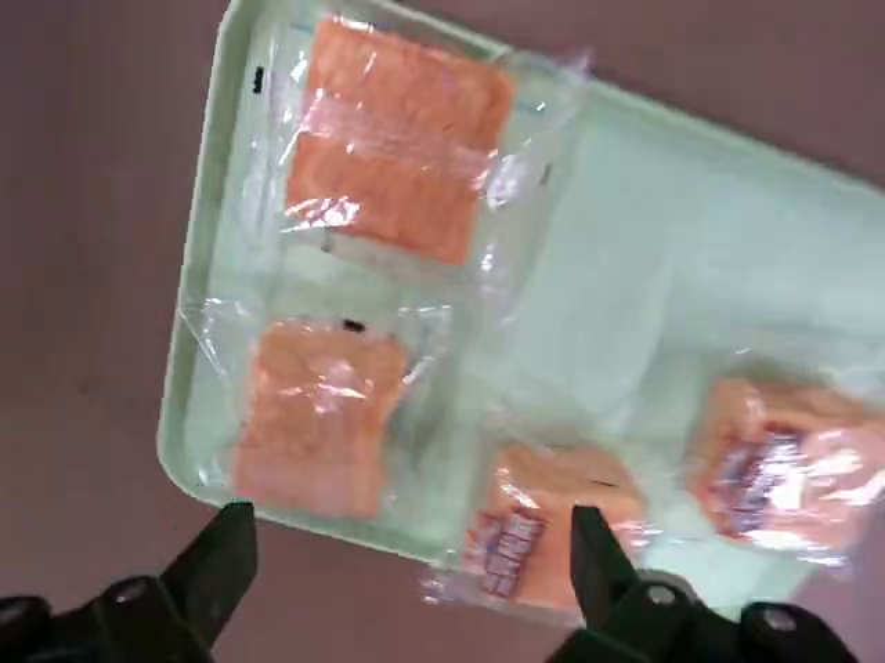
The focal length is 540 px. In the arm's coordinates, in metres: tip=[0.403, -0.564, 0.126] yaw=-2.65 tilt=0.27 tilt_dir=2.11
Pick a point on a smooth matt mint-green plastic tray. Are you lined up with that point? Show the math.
Smooth matt mint-green plastic tray: pixel (683, 217)
Where the gripper would land: (429, 341)
Offset right in the picture ≈ 0.119 m
Offset up in the picture ≈ 0.062 m
Picture right, in the arm's axes = (cos(yaw), sin(yaw)) = (cos(-2.65), sin(-2.65)) = (-0.882, -0.472)
Picture up, in the arm's axes = (-sin(yaw), cos(yaw)) = (0.472, -0.882)
Move = offset right × picture right + offset up × picture up = 0.119 × (-0.882, -0.472) + 0.062 × (0.472, -0.882) = (-0.076, -0.111) m
New position = tip + move = (0.403, -0.564) + (-0.076, -0.111) = (0.327, -0.675) m
Length of the move = √((-0.076)² + (-0.111)²) = 0.135 m
Lined up (within 0.02 m)? 0.135 ≥ 0.02, so no
